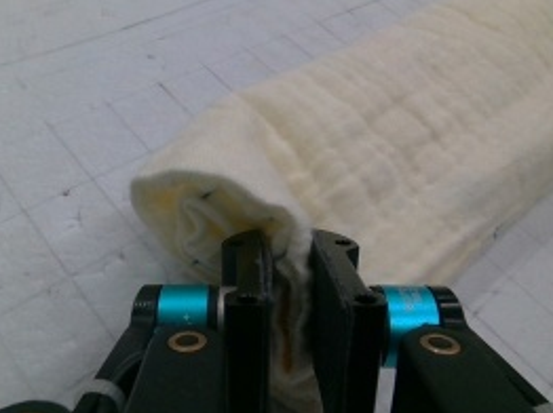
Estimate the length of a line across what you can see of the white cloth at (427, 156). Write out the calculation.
True span ≈ 7.6 cm
Endpoints: (338, 54), (495, 233)
Apparent span = √((495 − 338)² + (233 − 54)²) = 238 px
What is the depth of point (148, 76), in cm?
15.9
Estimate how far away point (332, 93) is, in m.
0.135
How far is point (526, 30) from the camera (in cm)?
18.0
